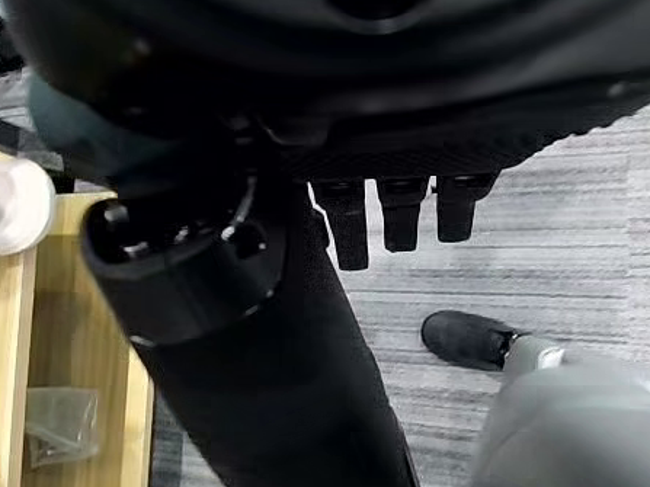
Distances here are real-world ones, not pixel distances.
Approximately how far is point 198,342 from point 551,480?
0.159m

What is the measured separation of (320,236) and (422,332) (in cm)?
52.5

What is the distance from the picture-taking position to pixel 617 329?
52.7cm

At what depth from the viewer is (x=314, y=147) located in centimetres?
6.9

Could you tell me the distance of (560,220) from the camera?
1.858ft

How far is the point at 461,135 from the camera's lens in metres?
0.067

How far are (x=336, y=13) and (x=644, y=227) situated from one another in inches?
24.83

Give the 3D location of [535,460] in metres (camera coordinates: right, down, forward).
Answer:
(0.071, 0.073, 0.139)

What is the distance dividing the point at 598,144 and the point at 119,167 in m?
0.646

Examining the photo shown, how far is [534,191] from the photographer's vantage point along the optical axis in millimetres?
584

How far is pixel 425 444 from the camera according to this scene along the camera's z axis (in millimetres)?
570

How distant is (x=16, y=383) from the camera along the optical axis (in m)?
0.425

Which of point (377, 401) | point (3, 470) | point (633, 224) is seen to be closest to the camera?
point (377, 401)

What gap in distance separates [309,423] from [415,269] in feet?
1.760

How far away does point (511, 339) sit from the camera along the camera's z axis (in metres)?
0.538

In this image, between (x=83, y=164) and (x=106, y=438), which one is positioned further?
(x=106, y=438)

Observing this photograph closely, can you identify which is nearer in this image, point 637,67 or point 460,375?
point 637,67

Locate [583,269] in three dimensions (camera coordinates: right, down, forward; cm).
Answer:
(33.3, 3.3, 54.8)

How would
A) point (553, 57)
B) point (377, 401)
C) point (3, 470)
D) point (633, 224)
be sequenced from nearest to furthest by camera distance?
1. point (553, 57)
2. point (377, 401)
3. point (3, 470)
4. point (633, 224)

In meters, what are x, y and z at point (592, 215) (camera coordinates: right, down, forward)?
(0.346, -0.036, 0.556)

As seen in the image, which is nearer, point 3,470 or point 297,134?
point 297,134

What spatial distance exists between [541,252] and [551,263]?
0.020 m

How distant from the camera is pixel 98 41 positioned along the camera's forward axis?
0.053 meters
